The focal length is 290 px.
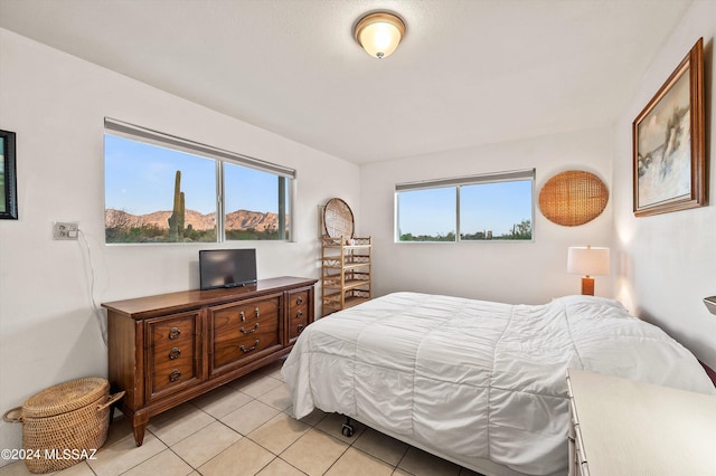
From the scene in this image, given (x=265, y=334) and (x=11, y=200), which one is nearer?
(x=11, y=200)

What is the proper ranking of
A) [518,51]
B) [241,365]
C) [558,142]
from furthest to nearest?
[558,142], [241,365], [518,51]

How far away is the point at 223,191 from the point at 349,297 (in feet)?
7.44

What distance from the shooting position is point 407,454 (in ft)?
5.71

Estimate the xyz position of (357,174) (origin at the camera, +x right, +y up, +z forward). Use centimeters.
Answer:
(-1, 101, 464)

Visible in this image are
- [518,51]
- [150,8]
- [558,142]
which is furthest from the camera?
[558,142]

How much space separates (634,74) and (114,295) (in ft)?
13.1

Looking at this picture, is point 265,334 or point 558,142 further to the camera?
point 558,142

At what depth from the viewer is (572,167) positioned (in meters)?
3.18

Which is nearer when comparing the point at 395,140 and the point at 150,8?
the point at 150,8

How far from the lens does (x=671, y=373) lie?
1.17 meters

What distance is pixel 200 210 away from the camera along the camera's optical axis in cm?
267

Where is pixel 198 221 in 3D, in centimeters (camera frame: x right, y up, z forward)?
(-145, 15, 265)

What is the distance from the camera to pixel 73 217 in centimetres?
191

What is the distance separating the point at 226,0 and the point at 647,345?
2.54 m

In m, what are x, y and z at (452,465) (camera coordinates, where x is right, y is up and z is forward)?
(0.54, -1.30, 1.66)

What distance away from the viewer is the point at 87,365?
6.41 feet

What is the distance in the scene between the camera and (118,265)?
209cm

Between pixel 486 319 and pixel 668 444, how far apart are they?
1.46 metres

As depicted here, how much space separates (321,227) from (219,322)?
195cm

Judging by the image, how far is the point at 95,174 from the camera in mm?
2020

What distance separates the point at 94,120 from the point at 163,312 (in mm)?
1413

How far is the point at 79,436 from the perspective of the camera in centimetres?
166
